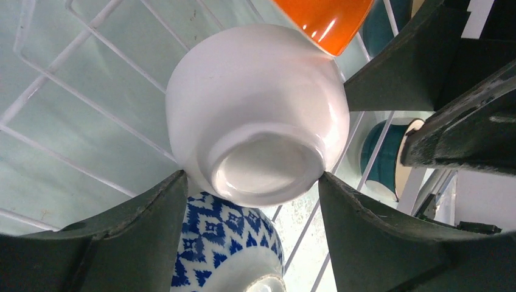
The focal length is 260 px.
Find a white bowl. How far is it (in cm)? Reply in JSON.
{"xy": [258, 112], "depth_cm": 11.3}
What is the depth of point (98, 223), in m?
0.077
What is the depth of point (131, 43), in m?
0.161
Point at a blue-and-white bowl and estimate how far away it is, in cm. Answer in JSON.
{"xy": [230, 250], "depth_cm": 13.9}
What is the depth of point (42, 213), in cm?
14.4
